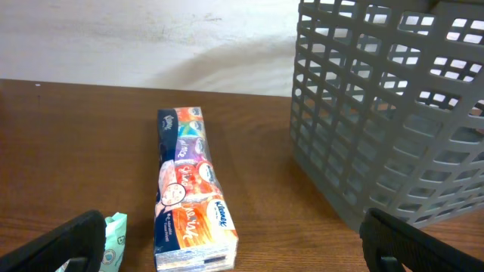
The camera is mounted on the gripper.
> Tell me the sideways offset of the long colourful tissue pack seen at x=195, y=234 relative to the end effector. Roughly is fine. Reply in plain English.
About 4 centimeters left.
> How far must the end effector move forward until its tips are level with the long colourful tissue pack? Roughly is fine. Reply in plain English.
The long colourful tissue pack is 9 centimeters ahead.
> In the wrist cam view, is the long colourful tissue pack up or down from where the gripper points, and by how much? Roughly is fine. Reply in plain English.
Moving 10 centimeters down aligns it.
